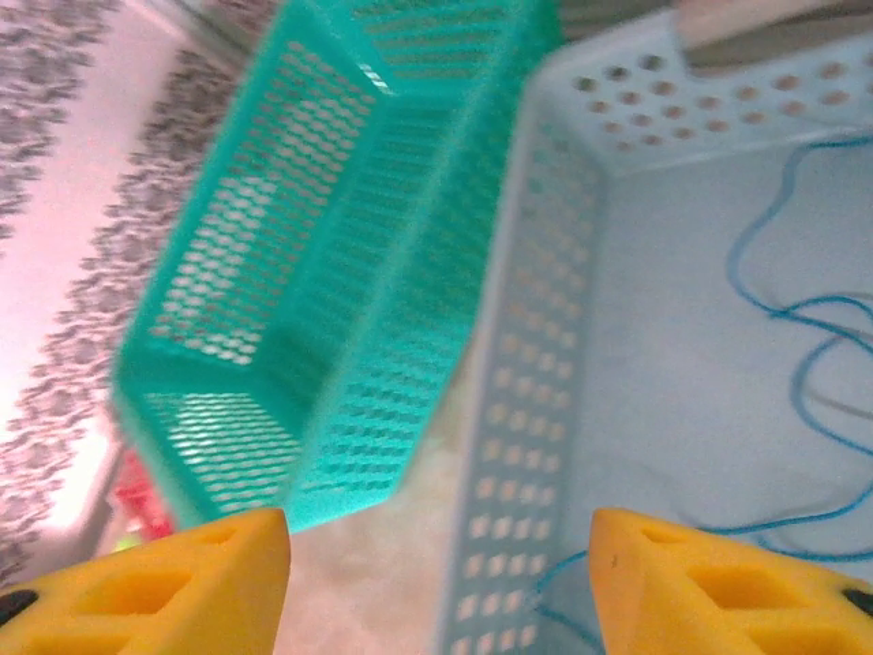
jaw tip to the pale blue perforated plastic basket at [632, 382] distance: 18.8 centimetres
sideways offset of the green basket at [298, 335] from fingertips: left: 11.3 centimetres
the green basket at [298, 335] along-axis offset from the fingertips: 32.7 centimetres
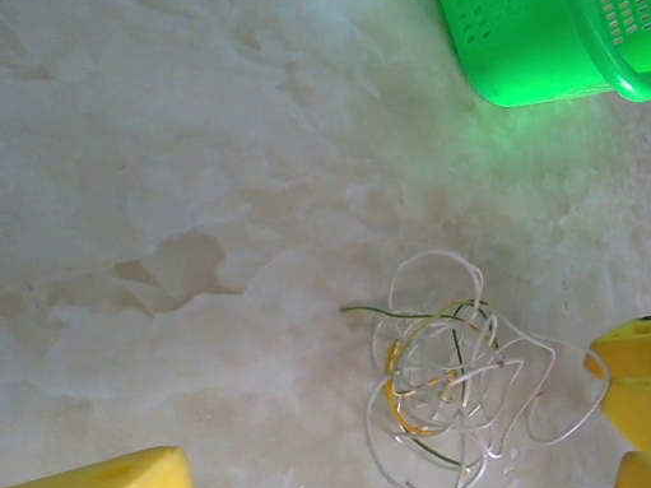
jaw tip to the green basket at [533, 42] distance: 25.5 centimetres
